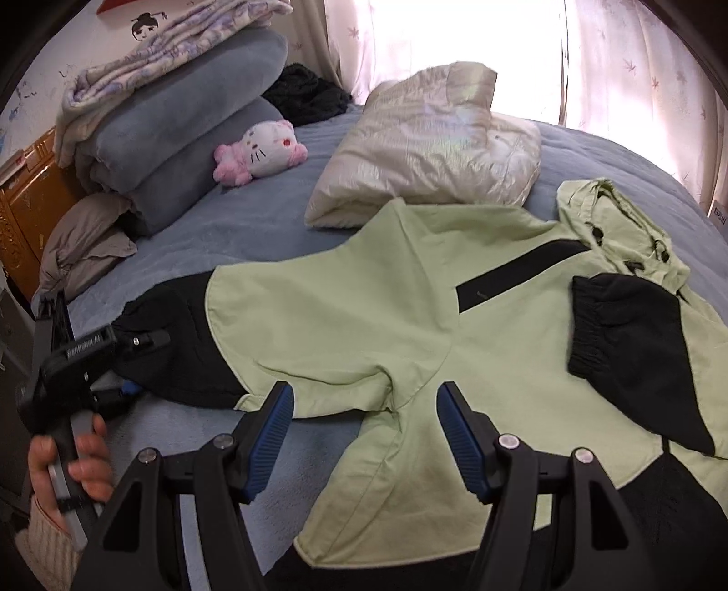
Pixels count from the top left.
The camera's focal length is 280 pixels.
Operator: Is pixel (558, 293) nearer the camera than pixel (259, 245), or is it the reverse? Return JSON.
Robot: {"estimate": "pixel (558, 293)"}
Operator: Answer this for the image: pixel (444, 452) closer to the camera than pixel (290, 176)? Return JSON.
Robot: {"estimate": true}
Operator: In three-dimensional space, how far apart are pixel (290, 176) and pixel (358, 513)? Answer in m. Return JSON.
Robot: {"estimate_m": 0.602}
Operator: Taking depth into account, what's the distance between pixel (558, 293) and pixel (444, 452)? Answer in m. Return JSON.
Robot: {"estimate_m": 0.199}
